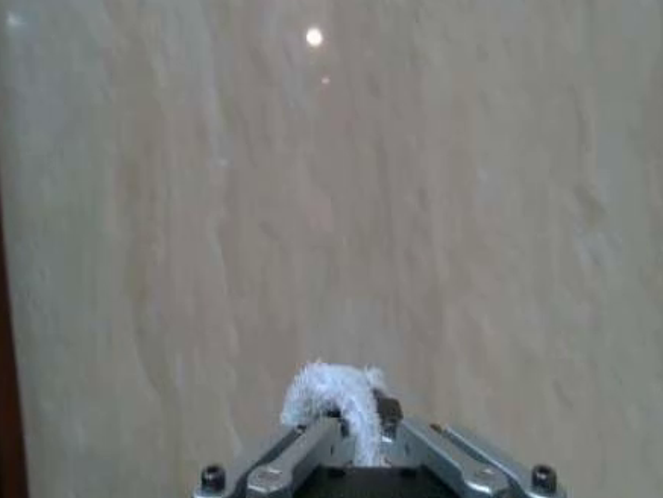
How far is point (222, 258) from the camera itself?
296 mm

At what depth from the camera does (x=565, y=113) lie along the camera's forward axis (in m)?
0.281

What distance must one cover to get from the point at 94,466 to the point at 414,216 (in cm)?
22.5

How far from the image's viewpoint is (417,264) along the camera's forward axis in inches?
11.30

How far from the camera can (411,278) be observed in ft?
0.943

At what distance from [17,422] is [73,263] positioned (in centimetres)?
8.0

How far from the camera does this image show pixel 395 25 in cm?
28.8

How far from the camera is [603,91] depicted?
0.279m

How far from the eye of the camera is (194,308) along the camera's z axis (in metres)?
0.297

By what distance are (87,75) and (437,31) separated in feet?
0.695

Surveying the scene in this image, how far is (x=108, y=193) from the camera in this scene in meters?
0.301

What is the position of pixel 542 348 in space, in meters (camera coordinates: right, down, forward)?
(0.121, 0.043, 0.282)

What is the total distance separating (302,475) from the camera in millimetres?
151

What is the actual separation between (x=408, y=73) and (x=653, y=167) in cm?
14.4

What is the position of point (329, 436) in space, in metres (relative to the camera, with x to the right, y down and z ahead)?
(-0.001, 0.049, 0.171)

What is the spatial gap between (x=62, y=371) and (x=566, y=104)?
323 millimetres

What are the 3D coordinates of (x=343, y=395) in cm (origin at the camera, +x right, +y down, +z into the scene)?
(0.5, 4.3, 19.2)

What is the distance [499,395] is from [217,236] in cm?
17.9
